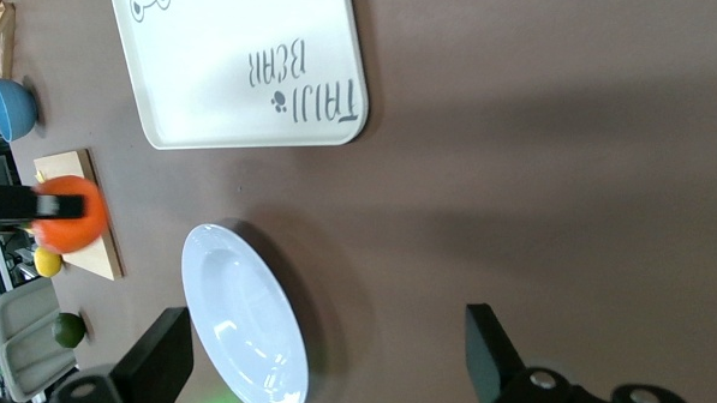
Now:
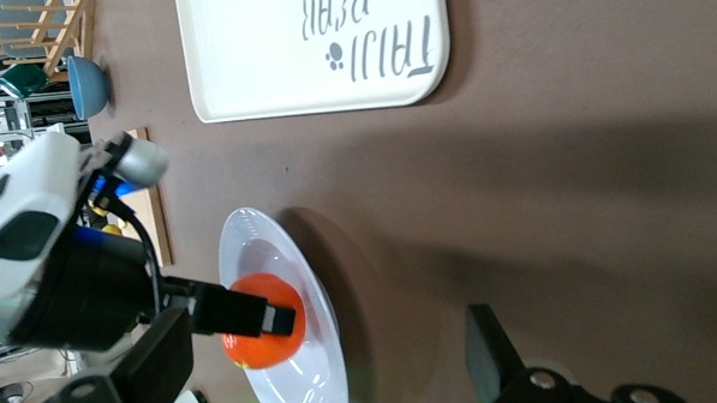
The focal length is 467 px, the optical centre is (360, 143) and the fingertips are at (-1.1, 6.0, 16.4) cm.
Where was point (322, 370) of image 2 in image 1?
[283, 349]
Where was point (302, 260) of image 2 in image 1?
[261, 263]
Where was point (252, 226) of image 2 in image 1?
[213, 238]
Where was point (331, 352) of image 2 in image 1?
[290, 333]
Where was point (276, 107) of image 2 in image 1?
[227, 139]
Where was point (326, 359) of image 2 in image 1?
[285, 340]
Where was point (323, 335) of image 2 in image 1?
[282, 320]
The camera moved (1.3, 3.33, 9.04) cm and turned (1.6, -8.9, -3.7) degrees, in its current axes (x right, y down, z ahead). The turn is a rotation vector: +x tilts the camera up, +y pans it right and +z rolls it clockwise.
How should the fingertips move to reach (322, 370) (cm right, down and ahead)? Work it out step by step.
Same point in image 1: (283, 349)
Lens distortion: small
Corrected for the turn = (283, 349) rotated by (-1.6, 8.9, 3.7) degrees = (342, 358)
Parallax in x = 342 - 322 = 20 px
Pixels from centre = 342 - 360 = -18 px
Depth = (focal length * move right - pixels from centre * move ahead) / parallax = (467 * 1.3 - (-18) * 9.04) / 20 = (607.1 - (-162.72)) / 20 = 769.82 / 20 = 38.5 cm
Right of the camera ~ -3.2 cm
Down from the camera ~ 18.9 cm
From the fingertips = (right, down, depth) - fingertips = (-3.2, 18.9, 38.5) - (-1.1, 6.0, 16.4) = (-2.1, 12.9, 22.1) cm
Between the fingers? no
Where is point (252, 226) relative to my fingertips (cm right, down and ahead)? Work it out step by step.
Same point in image 1: (213, 238)
Lens distortion: small
Corrected for the turn = (213, 238) rotated by (-1.6, 8.9, 3.7) degrees = (283, 241)
Parallax in x = 283 - 252 = 31 px
Pixels from centre = 283 - 360 = -77 px
Depth = (focal length * move right - pixels from centre * move ahead) / parallax = (467 * 1.3 - (-77) * 9.04) / 31 = (607.1 - (-696.08)) / 31 = 1303.18 / 31 = 42.0 cm
Right of the camera = (x - centre x) * depth / focal length = (252 - 360) * 42.0 / 467 = -9.7 cm
Down from the camera = (y - centre y) * depth / focal length = (226 - 143) * 42.0 / 467 = 7.5 cm
From the fingertips = (right, down, depth) - fingertips = (-9.7, 7.5, 42.0) - (-1.1, 6.0, 16.4) = (-8.6, 1.5, 25.6) cm
Between the fingers? no
